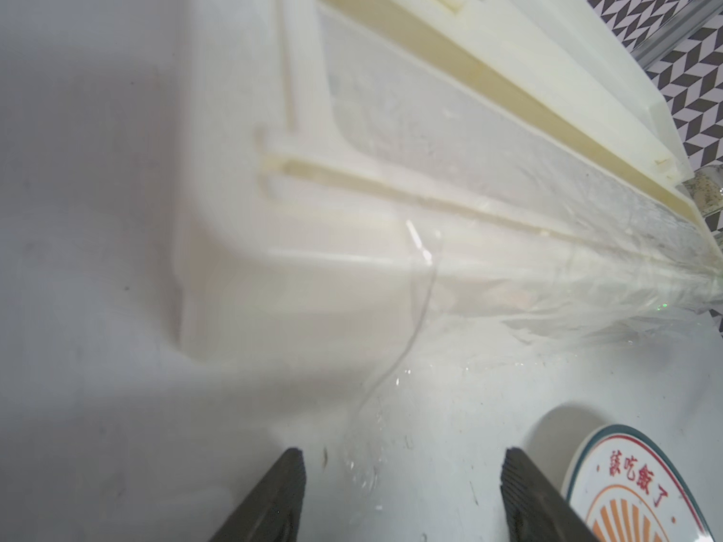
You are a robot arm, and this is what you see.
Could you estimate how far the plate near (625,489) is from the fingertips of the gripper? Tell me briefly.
Measured at the fingertips, my distance to the plate near (625,489) is 196 millimeters.

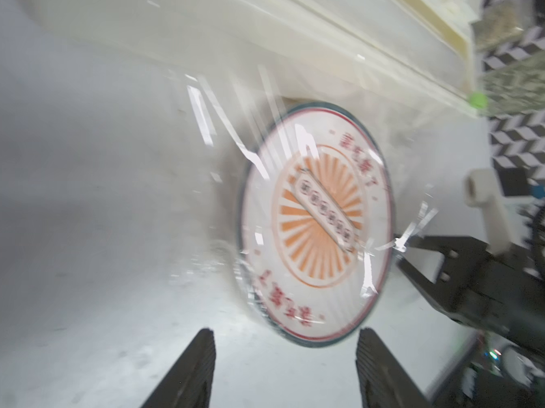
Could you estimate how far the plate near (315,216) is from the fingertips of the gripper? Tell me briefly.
Measured at the fingertips, my distance to the plate near (315,216) is 141 millimeters.

